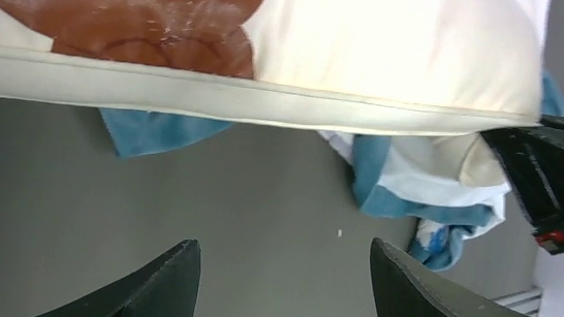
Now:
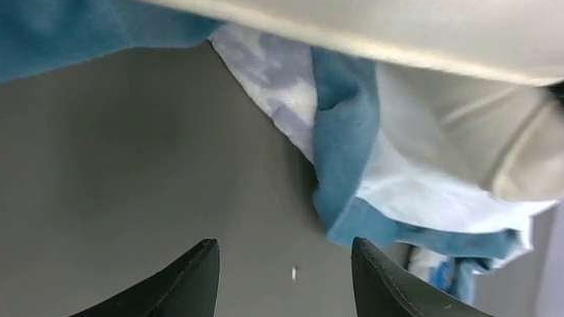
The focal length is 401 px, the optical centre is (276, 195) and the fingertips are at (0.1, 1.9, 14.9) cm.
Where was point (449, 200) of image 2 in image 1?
[437, 187]
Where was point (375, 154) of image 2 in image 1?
[388, 160]
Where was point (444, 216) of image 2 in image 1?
[435, 196]
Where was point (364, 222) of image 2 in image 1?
[384, 201]
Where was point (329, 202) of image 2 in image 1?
[361, 189]
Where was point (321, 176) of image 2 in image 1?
[357, 173]
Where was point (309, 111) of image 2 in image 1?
[349, 136]
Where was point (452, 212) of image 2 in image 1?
[440, 193]
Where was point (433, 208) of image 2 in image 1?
[428, 191]
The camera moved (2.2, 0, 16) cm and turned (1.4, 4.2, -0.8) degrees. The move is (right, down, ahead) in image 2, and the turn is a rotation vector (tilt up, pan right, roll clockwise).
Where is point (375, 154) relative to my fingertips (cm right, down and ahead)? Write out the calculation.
Same point in image 1: (388, 160)
Lens distortion: small
Without the rotation = (388, 160) rotated by (-1.4, -4.2, 0.8) degrees = (357, 172)
Shift in x = 357 - 375 = -18 px
Pixels from centre = 357 - 276 = 81 px
Depth = (focal length × move right - pixels from centre × move ahead) / shift = (401 × 2.2 - 81 × 16) / (-18) = (882.2 - 1296) / (-18) = -413.8 / (-18) = 23.0 cm
Right of the camera = (x - centre x) × depth / focal length = (375 - 276) × 23.0 / 401 = 5.7 cm
Down from the camera = (y - centre y) × depth / focal length = (154 - 195) × 23.0 / 401 = -2.4 cm
Offset = (right, down, depth) - fingertips = (5.7, -2.4, 23.0) - (0.1, 1.9, 14.9) = (5.6, -4.3, 8.1) cm
Between the fingers? no
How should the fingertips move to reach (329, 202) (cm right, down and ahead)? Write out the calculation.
Same point in image 1: (361, 189)
Lens distortion: small
Without the rotation = (361, 189) rotated by (-1.4, -4.2, 0.8) degrees = (331, 200)
Shift in x = 331 - 329 = 2 px, too small to triangulate
Depth ≈ 24.1 cm
Right of the camera = (x - centre x) × depth / focal length = (329 - 276) × 24.1 / 401 = 3.2 cm
Down from the camera = (y - centre y) × depth / focal length = (202 - 195) × 24.1 / 401 = 0.4 cm
Offset = (right, down, depth) - fingertips = (3.2, 0.4, 24.1) - (0.1, 1.9, 14.9) = (3.1, -1.5, 9.2) cm
Between the fingers? no
